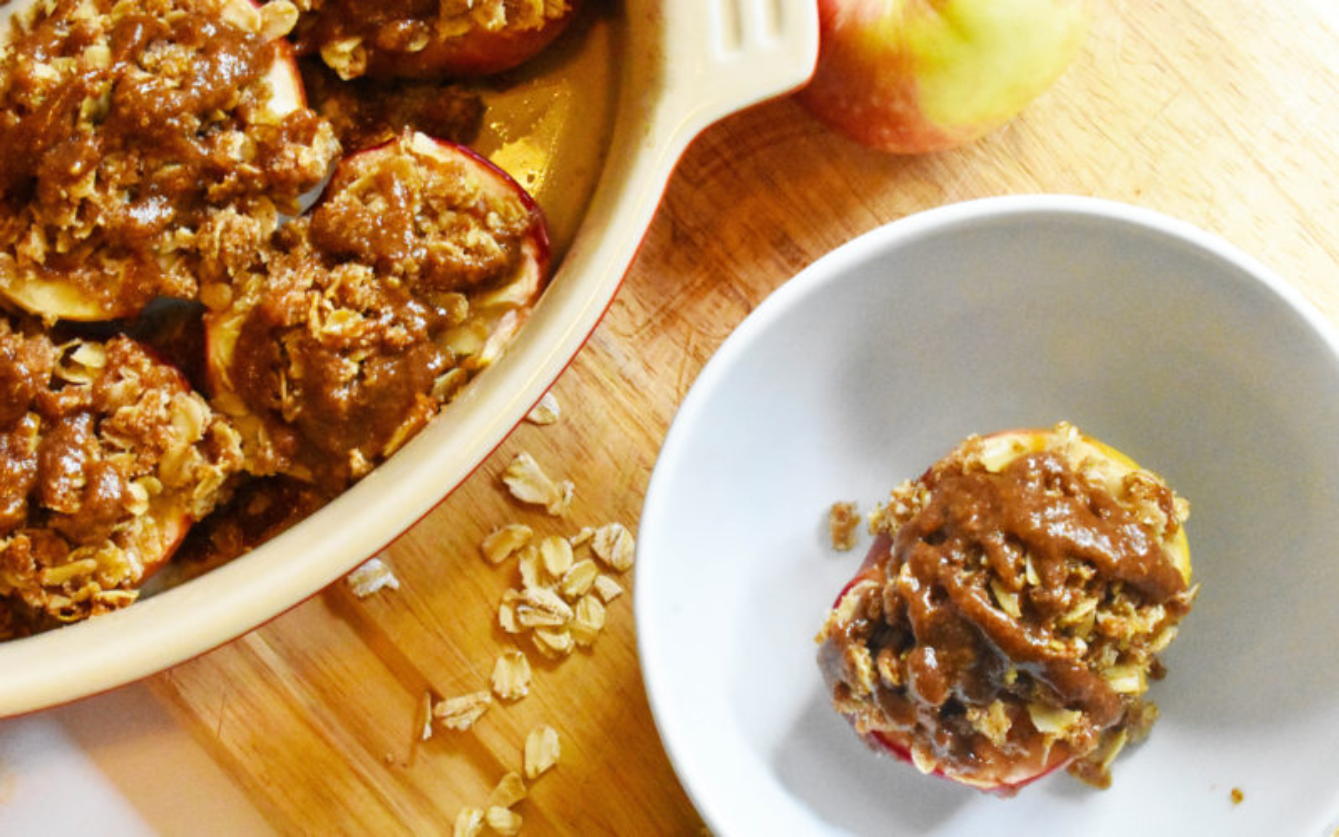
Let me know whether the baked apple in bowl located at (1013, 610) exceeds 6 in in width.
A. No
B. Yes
A
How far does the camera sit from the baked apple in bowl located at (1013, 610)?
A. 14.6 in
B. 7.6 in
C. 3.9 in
A
